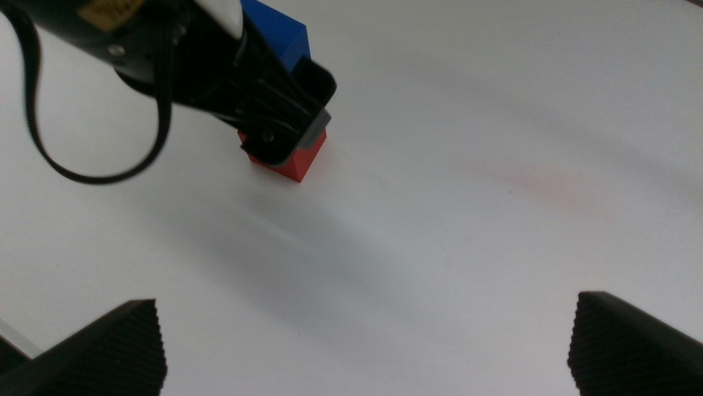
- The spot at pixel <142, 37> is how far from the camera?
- That's 0.209m.
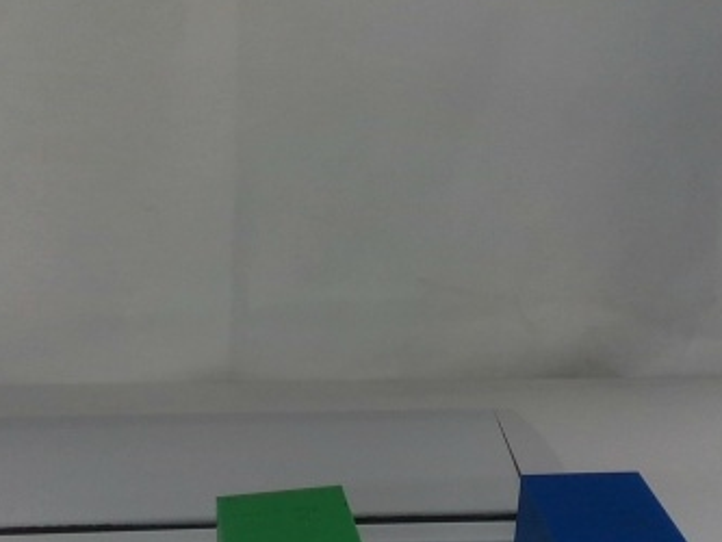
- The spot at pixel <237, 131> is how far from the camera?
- That's 0.510m.
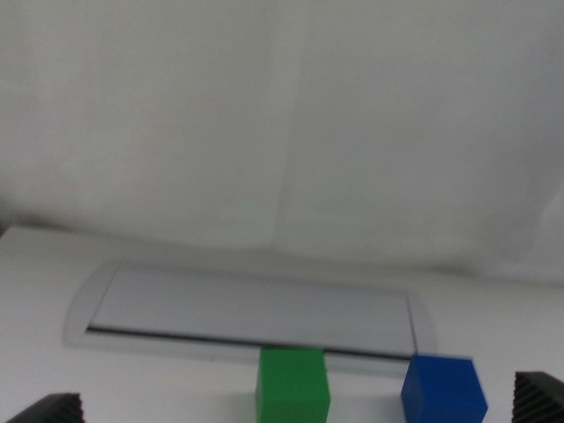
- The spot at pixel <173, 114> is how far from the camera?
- That's 0.532m.
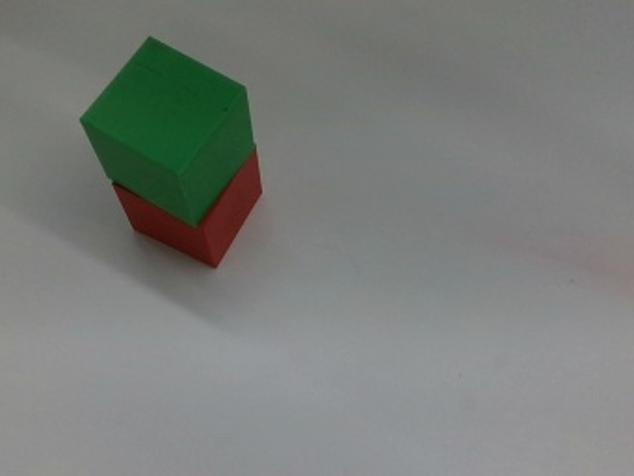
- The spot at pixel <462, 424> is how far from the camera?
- That's 0.397m.
